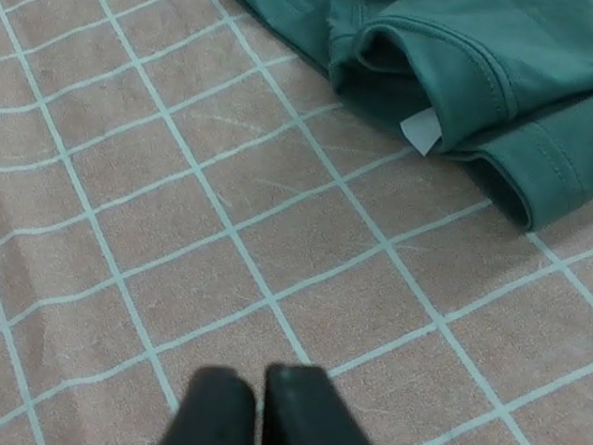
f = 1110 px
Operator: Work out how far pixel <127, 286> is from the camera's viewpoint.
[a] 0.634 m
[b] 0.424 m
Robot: b
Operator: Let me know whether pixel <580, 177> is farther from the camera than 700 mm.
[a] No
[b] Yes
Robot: a
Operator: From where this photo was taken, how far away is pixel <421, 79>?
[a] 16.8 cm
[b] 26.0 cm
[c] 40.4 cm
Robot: c
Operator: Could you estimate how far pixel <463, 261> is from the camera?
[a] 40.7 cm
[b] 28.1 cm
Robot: a
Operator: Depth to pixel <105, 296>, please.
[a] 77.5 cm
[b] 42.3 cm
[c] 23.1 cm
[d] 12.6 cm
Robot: b
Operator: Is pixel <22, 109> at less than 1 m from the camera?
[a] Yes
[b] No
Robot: a
